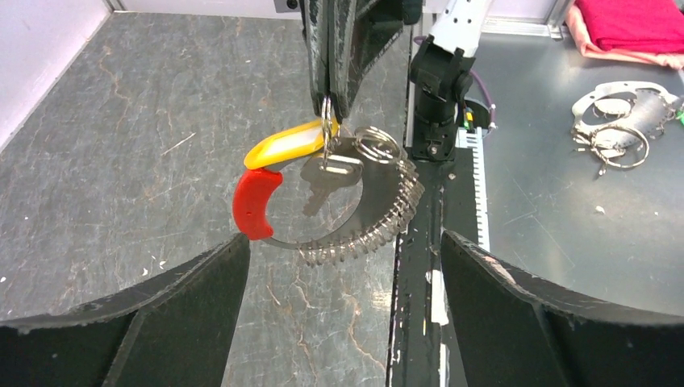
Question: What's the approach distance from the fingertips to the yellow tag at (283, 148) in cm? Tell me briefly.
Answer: Looks like 2 cm.

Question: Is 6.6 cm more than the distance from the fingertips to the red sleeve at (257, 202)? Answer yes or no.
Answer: Yes.

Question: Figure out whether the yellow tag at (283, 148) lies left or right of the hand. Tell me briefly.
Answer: For the yellow tag at (283, 148), it's left.

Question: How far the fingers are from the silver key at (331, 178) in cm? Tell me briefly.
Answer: approx 3 cm

